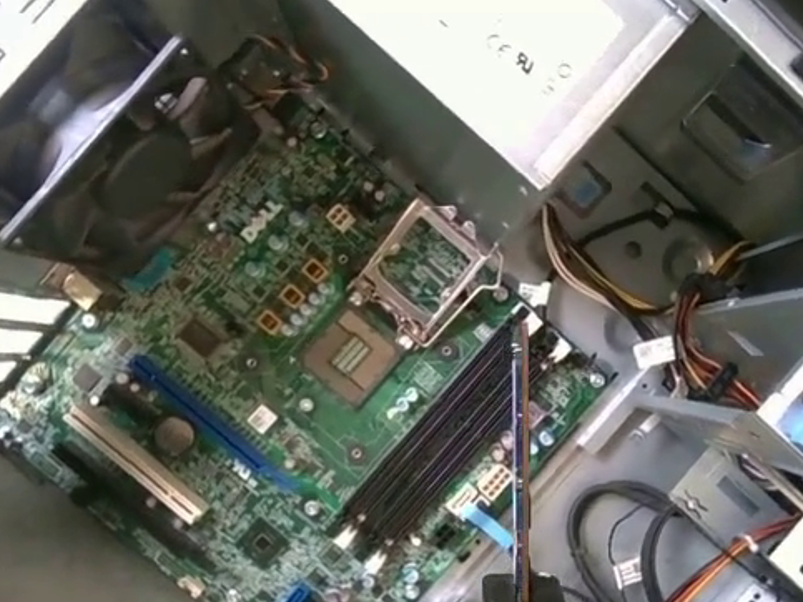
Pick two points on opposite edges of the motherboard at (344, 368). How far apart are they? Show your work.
Real size ~ 24.9 cm
Opposite edges: (163, 570), (471, 228)
Apparent size = sqrt((471 - 163)**2 + (570 - 228)**2) = 460 px
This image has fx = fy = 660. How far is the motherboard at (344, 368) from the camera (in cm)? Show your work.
Distance = focal length * real size / apparent size = 660 * 24.9 / 460 = 35.7 cm
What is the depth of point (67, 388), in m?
0.350
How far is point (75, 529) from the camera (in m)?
0.341
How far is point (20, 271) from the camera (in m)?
0.288
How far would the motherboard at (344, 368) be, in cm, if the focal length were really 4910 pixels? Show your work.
Distance = focal length * real size / apparent size = 4910 * 24.9 / 460 = 265.8 cm
